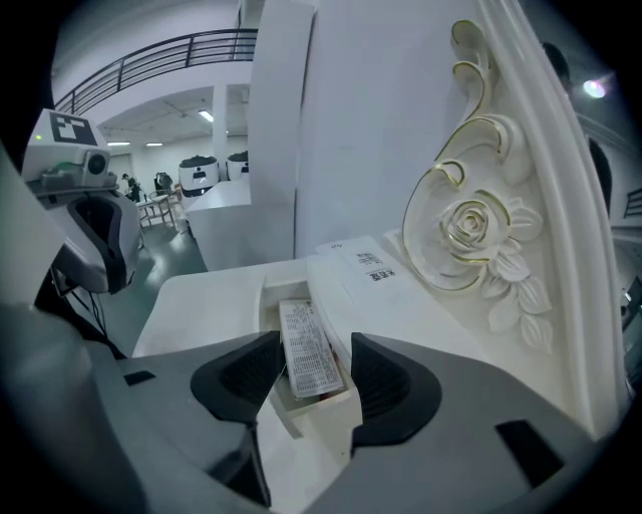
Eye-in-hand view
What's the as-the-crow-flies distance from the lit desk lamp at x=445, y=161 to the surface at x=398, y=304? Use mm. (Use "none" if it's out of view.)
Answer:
none
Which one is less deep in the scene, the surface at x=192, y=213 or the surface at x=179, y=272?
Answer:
The surface at x=192, y=213.
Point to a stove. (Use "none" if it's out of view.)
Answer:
none
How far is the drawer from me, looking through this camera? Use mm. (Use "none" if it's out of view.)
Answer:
191 millimetres.
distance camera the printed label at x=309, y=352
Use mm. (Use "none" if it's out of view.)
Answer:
147 millimetres.
